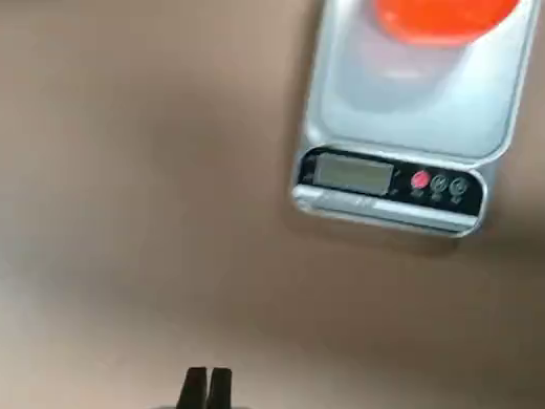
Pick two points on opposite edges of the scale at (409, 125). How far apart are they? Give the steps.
Actual size ≈ 14.6 cm
Opposite edges: (310, 86), (514, 123)
Size in pixels = √((514 - 310)² + (123 - 86)²) = 207 px
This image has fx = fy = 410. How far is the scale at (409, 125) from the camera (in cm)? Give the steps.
Distance from the camera = focal length × actual size / size in pixels = 410 × 14.6 / 207 = 28.9 cm
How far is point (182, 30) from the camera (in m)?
0.330
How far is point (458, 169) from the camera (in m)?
0.305
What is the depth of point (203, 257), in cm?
34.3
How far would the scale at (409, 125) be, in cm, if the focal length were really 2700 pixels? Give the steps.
Distance from the camera = focal length × actual size / size in pixels = 2700 × 14.6 / 207 = 190.4 cm
